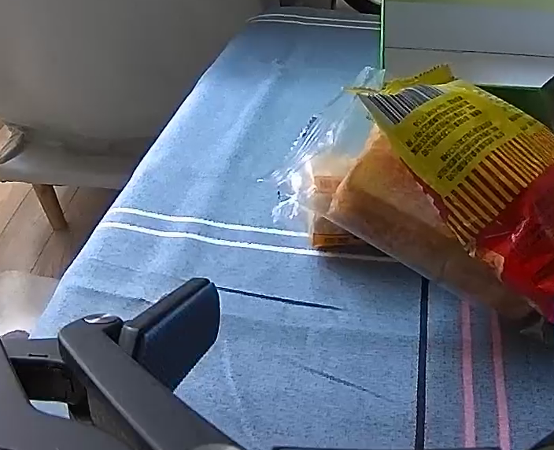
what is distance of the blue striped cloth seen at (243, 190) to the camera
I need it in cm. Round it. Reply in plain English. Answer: Along the camera's viewing axis, the blue striped cloth seen at (243, 190) is 35 cm out.
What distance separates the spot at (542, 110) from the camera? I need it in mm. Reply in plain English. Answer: From the lens, the spot at (542, 110) is about 274 mm away.
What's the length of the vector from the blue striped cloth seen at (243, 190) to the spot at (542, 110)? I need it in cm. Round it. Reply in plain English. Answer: The direct distance between the blue striped cloth seen at (243, 190) and the spot at (542, 110) works out to 18 cm.
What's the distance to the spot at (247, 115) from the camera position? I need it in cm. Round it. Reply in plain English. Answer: Seen from the camera, the spot at (247, 115) lies at a depth of 42 cm.
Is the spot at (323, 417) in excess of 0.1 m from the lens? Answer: yes
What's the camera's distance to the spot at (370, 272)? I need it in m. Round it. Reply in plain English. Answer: Measured from the camera, the spot at (370, 272) is 0.29 m away.
